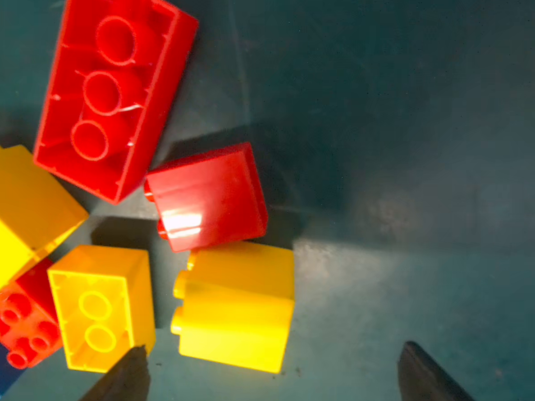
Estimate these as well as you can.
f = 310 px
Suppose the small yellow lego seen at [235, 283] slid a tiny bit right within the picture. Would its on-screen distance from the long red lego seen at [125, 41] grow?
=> Yes
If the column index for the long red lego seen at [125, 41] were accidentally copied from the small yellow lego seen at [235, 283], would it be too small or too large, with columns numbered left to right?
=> Too large
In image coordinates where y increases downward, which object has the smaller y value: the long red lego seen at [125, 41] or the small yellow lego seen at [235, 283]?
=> The long red lego
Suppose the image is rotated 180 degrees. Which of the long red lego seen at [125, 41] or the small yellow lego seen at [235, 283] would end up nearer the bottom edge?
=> The long red lego
